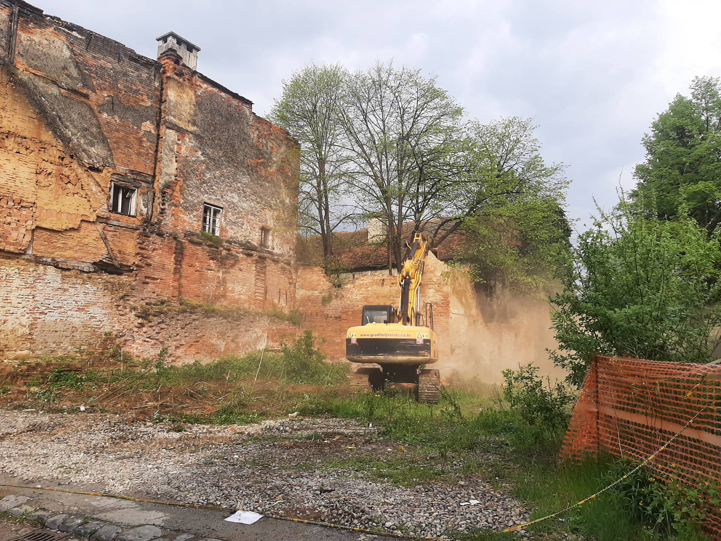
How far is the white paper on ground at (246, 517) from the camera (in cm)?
443.0
